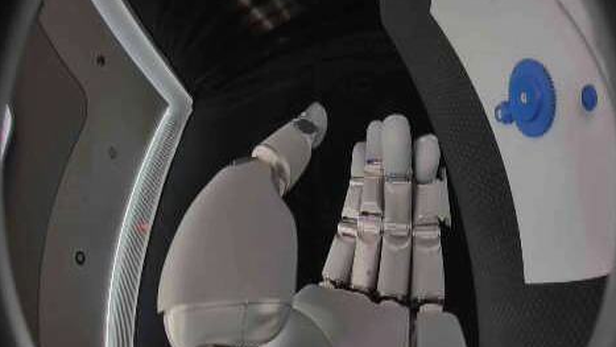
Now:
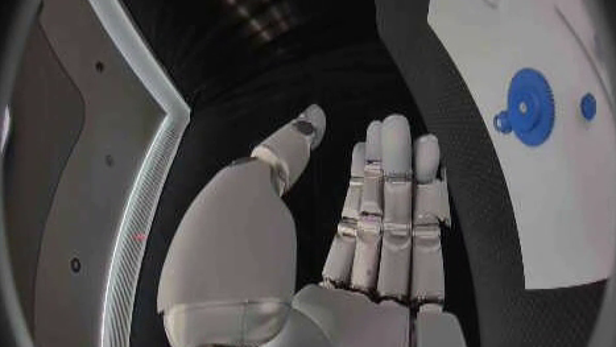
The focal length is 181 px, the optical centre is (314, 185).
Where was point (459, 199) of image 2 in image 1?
[460, 191]
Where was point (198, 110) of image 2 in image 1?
[200, 99]
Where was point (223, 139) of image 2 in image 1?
[225, 128]
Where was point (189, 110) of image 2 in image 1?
[191, 99]
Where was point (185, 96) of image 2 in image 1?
[186, 86]
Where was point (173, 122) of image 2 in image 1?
[175, 112]
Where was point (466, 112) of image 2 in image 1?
[468, 103]
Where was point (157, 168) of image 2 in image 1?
[160, 158]
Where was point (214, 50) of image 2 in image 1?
[215, 40]
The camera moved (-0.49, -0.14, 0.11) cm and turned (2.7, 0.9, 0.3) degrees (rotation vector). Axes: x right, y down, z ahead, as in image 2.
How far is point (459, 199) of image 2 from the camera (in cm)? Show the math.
Match in image 1: (460, 191)
Lens distortion: too large to triangulate
Estimated depth: about 28.2 cm
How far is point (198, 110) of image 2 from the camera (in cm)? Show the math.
Match in image 1: (200, 99)
Lens distortion: too large to triangulate
Estimated depth: about 147.3 cm
